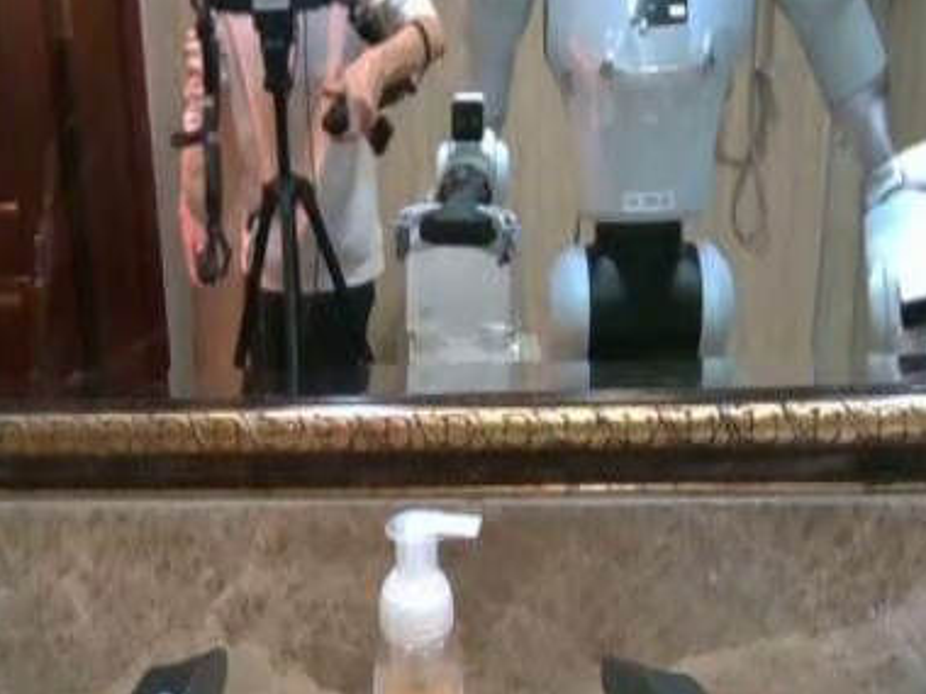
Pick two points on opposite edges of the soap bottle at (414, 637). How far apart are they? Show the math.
Actual size ≈ 4.1 cm
Opposite edges: (382, 635), (455, 640)
Size in pixels = √((455 − 382)² + (640 − 635)²) = 73 px
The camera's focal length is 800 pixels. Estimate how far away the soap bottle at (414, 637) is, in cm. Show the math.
Depth = focal length × actual size / size in pixels = 800 × 4.1 / 73 = 44.9 cm
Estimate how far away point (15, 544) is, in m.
0.563
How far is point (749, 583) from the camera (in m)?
0.523
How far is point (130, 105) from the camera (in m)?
1.776
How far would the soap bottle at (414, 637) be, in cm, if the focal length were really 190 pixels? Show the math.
Depth = focal length × actual size / size in pixels = 190 × 4.1 / 73 = 10.7 cm
